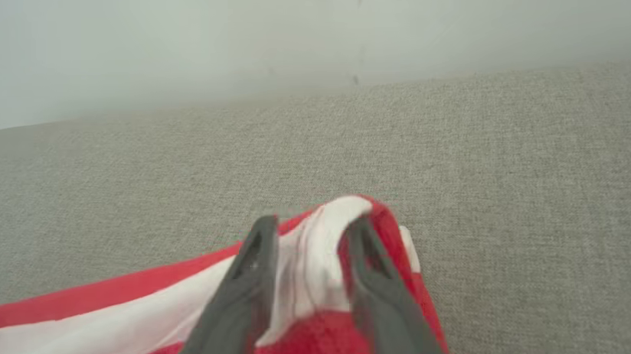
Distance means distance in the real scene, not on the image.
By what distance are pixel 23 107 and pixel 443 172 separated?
2.267ft

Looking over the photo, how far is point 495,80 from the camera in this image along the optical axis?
0.645ft

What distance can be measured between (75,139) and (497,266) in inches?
13.35

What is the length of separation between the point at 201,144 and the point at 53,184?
0.403 ft

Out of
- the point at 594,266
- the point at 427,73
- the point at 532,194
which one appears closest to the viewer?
the point at 594,266

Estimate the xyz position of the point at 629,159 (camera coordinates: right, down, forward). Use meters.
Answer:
(0.117, -0.007, 0.135)

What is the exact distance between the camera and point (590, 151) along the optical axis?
14.4 cm

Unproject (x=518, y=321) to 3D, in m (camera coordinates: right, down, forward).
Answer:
(0.062, 0.044, 0.107)

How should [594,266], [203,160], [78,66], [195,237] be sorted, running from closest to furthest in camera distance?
[594,266]
[195,237]
[203,160]
[78,66]

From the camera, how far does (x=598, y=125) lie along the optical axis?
5.99 inches

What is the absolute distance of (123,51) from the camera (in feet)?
1.523

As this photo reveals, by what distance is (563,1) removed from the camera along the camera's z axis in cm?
29.7

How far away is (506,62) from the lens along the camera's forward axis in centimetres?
34.4

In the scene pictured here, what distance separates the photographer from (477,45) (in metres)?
0.342

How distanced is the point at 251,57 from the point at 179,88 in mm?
120

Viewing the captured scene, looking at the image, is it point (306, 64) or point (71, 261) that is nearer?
point (71, 261)

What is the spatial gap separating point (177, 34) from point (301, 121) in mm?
271

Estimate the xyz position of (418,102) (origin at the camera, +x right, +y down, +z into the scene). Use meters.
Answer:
(0.055, -0.039, 0.204)

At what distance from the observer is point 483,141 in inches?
6.53

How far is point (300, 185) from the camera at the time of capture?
185 mm

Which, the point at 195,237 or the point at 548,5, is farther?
the point at 548,5

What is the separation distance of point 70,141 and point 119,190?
0.130m

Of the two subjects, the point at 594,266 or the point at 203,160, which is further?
the point at 203,160
